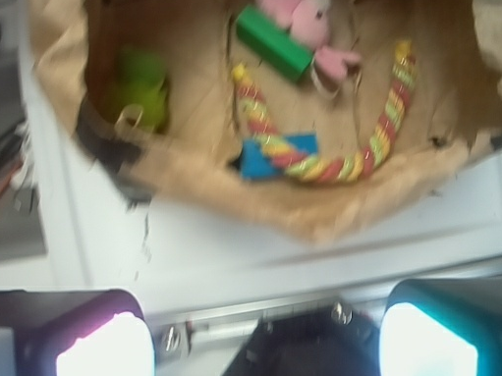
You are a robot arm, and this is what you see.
[INFO] the green block len: 6.9 cm
[INFO] the green block_width: 2.8 cm
[INFO] the green block z distance from camera: 25.7 cm
